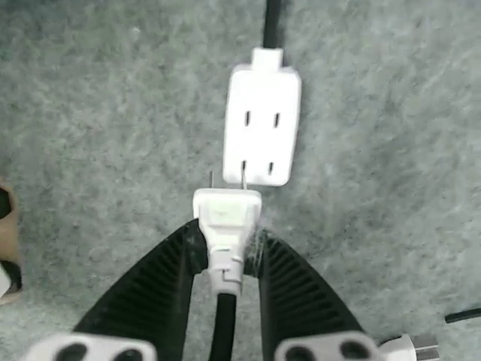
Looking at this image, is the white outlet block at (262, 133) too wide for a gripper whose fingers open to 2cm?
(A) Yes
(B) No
A

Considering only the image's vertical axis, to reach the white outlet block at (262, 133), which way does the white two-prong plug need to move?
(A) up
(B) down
A

